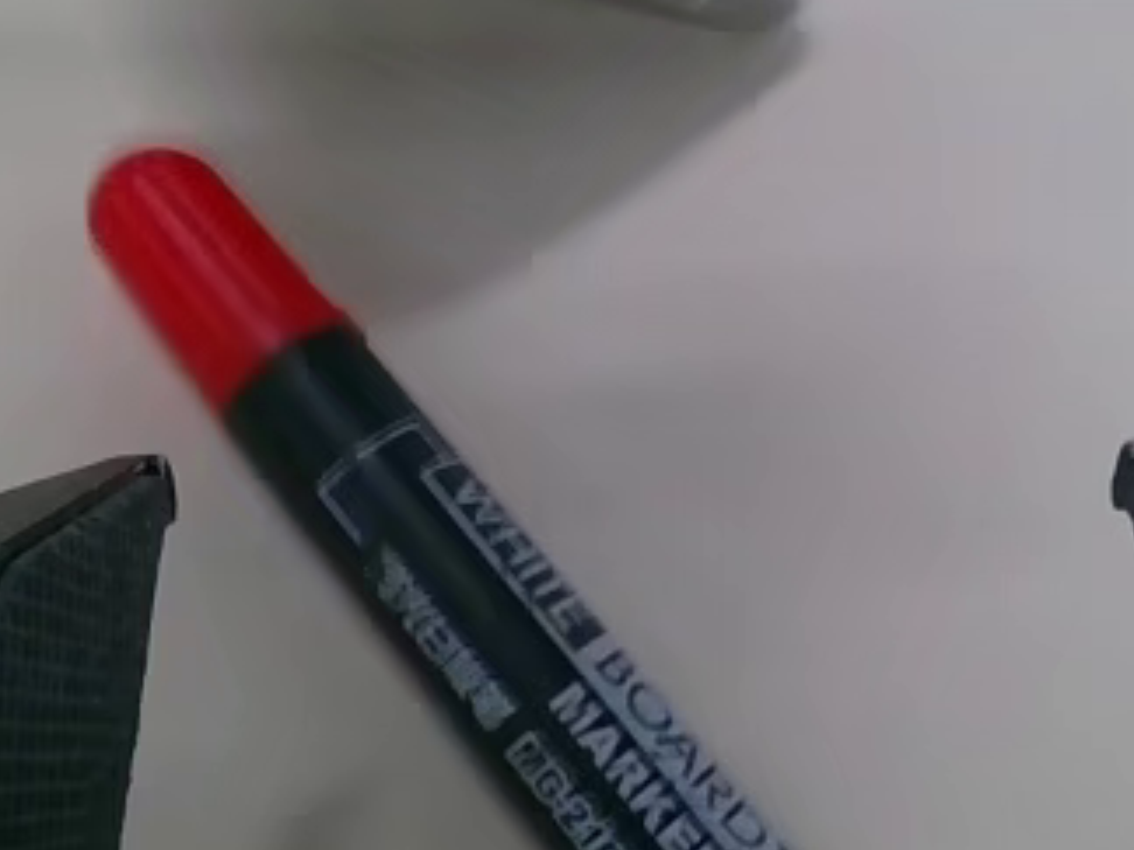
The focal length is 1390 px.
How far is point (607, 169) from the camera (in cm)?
18.0
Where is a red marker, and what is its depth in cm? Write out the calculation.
Pixel: (495, 753)
Edges: (433, 698), (570, 589)
Apparent size = sqrt((570 - 433)^2 + (698 - 589)^2) = 175 px
Real size ≈ 1.7 cm
Depth = focal length * real size / apparent size = 1390 * 1.7 / 175 = 13.5 cm
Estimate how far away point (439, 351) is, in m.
0.159
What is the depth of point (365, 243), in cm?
16.3
